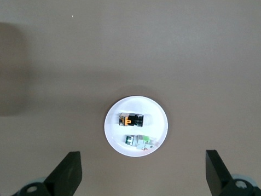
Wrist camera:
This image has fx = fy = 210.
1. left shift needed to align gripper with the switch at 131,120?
yes
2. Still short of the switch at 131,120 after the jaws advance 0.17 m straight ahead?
yes
